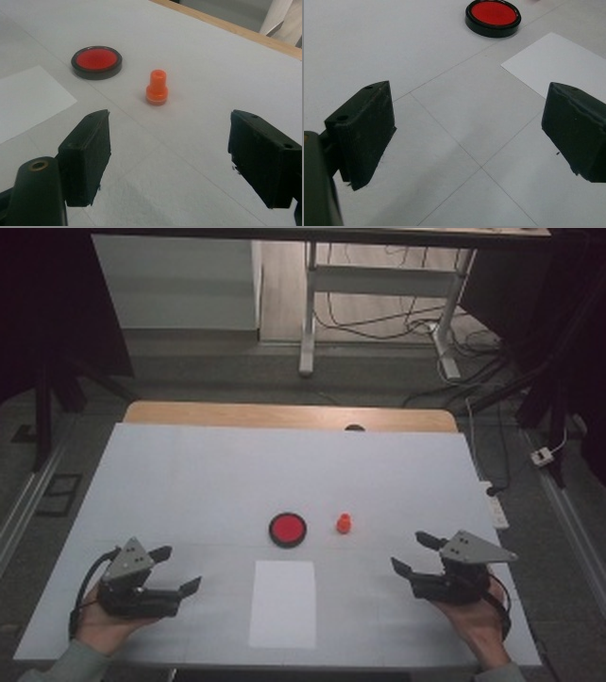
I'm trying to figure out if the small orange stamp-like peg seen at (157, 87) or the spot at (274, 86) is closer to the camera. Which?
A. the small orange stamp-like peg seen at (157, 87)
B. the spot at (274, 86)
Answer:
A.
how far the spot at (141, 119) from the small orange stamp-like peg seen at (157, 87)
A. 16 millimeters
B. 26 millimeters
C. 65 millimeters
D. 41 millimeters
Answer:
D.
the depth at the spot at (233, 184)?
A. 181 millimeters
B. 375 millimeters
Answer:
A.
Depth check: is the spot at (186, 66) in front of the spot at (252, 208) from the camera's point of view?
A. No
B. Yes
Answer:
A.
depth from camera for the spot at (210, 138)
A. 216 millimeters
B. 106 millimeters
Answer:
A.
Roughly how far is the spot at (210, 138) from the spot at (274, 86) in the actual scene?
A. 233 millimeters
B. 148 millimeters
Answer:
B.
